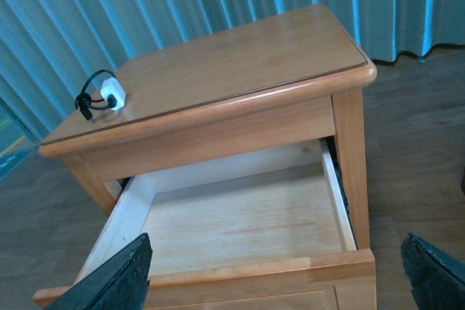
<question>In a mirrored, selfie-style preview of this shot, which way from the nightstand at (230, 61) is the charger at (108, 94): left or right? Format: JSON</question>
<answer>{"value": "right"}</answer>
<question>Is it untrue that the nightstand at (230, 61) is not left of the charger at (108, 94)? Format: JSON</question>
<answer>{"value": "no"}</answer>
